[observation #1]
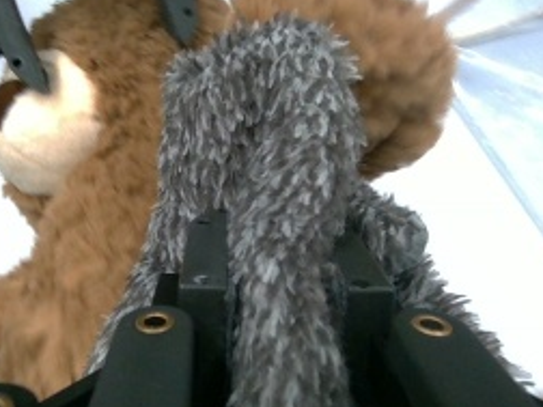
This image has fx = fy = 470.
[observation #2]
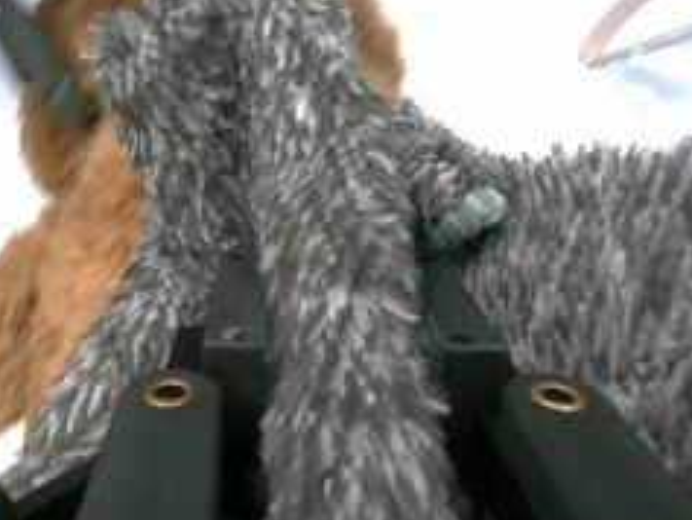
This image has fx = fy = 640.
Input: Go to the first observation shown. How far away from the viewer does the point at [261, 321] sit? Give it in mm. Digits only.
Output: 71
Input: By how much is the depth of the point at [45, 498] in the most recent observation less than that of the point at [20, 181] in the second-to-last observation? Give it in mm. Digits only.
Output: 134
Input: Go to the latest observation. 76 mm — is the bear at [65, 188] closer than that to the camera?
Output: Nope.
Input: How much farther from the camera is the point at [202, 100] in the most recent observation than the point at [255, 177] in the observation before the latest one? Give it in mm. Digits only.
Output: 30
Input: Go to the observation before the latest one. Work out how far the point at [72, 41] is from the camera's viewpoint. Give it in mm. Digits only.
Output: 201
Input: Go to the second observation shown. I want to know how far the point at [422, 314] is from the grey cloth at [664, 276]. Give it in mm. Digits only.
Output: 57
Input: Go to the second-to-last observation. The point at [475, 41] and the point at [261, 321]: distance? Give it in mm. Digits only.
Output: 337
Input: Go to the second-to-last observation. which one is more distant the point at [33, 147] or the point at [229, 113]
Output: point at [33, 147]
